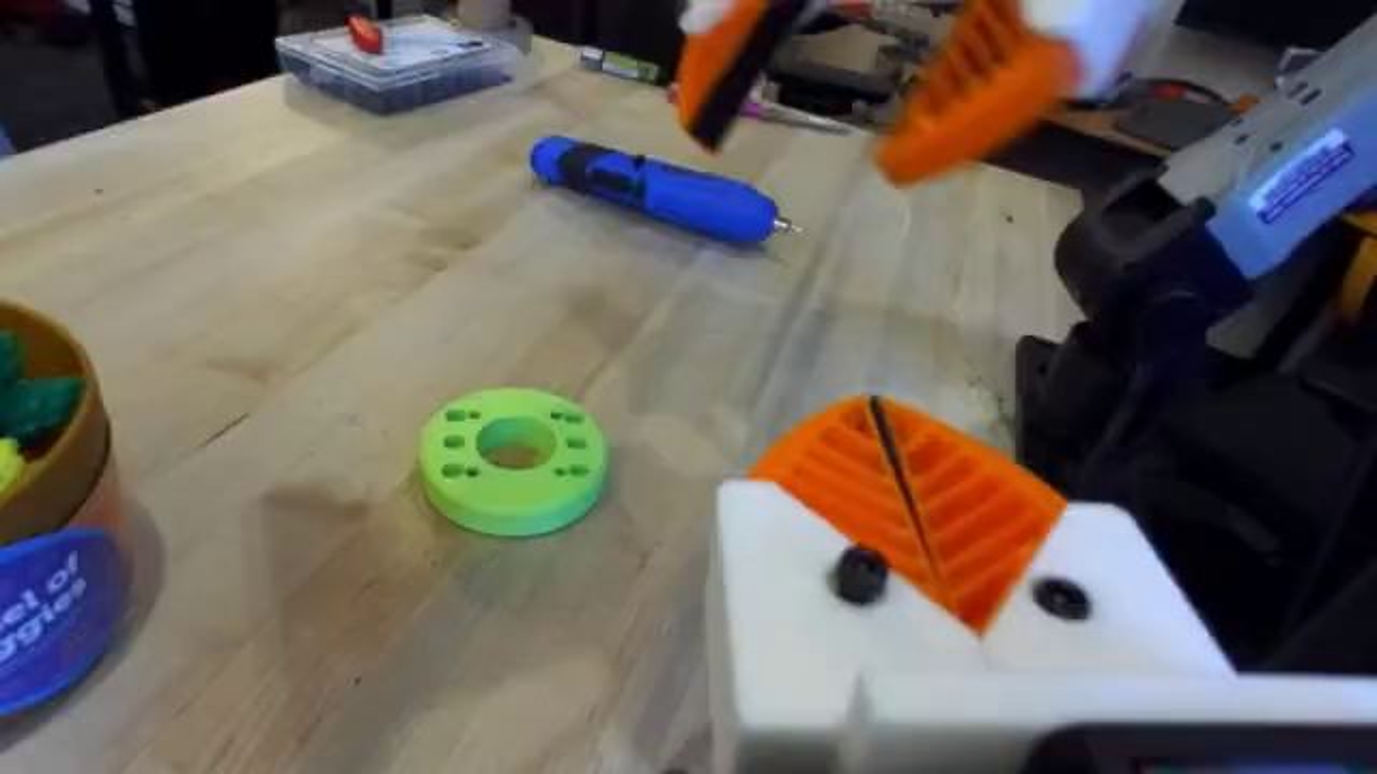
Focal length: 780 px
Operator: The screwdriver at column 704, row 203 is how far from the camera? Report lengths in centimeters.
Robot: 60 centimeters
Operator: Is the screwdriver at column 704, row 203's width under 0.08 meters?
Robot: yes
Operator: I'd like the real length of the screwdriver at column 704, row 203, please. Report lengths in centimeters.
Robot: 22 centimeters
